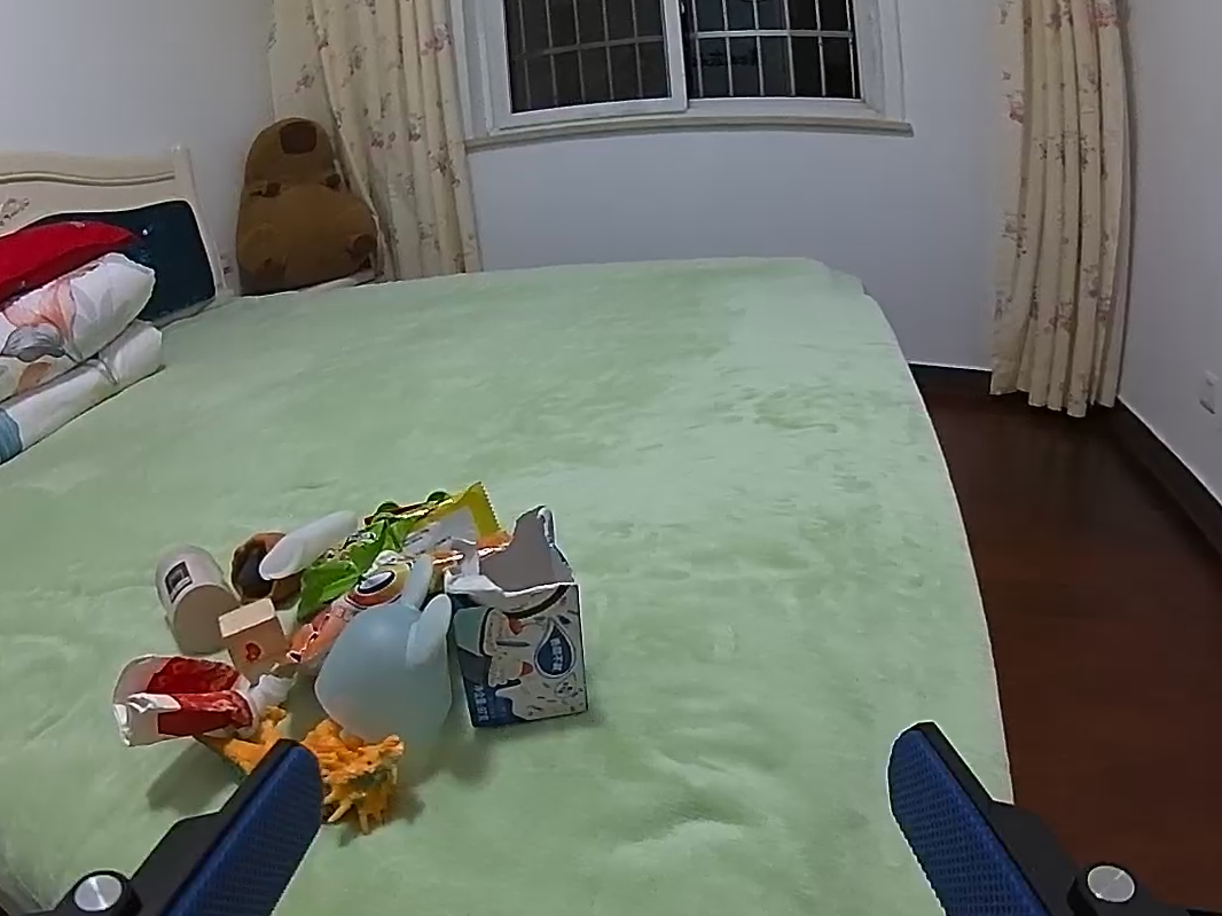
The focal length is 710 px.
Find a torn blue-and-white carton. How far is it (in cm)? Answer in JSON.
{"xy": [514, 597], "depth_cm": 28.9}
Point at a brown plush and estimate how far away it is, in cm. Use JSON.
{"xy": [303, 229], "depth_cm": 213.9}
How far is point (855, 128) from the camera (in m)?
1.864
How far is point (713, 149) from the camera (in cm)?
204.0
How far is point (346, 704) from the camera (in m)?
0.282
